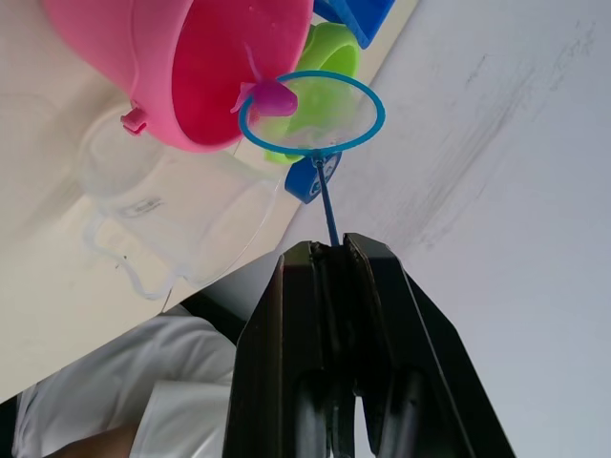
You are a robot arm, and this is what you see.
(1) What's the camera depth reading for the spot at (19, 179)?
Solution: Around 238 millimetres.
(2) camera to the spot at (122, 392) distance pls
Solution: Estimated at 708 millimetres.
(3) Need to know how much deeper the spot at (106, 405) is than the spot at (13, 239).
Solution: Depth difference is 434 millimetres.
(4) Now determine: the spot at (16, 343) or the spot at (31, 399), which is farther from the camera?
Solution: The more distant is the spot at (31, 399).
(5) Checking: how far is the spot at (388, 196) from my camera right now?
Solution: Approximately 816 millimetres.
